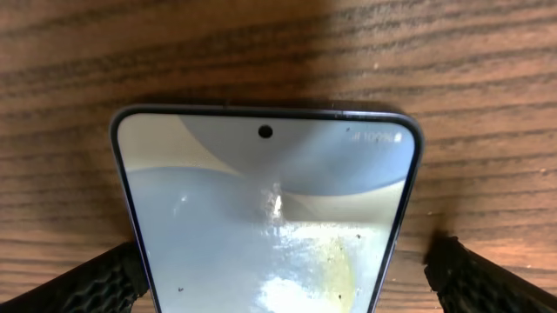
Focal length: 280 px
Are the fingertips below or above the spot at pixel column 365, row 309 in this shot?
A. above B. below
A.
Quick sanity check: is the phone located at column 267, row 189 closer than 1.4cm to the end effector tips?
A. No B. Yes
A.
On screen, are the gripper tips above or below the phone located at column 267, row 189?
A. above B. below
B.
